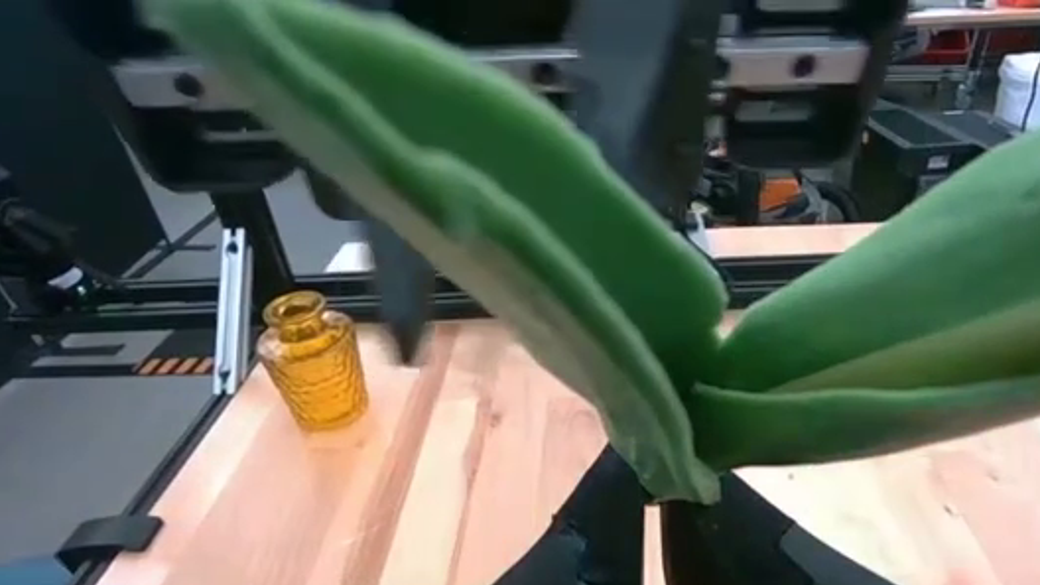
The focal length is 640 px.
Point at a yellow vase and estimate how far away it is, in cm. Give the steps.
Position in the image: (310, 355)
Edges: (297, 291), (323, 429)
Apparent size = √((323 - 297)² + (429 - 291)²) = 140 px
True size ≈ 11.1 cm
Distance = focal length · true size / apparent size = 640 · 11.1 / 140 = 50.7 cm
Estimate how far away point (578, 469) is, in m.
0.465
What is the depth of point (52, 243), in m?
0.621
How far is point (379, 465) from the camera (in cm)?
47.9
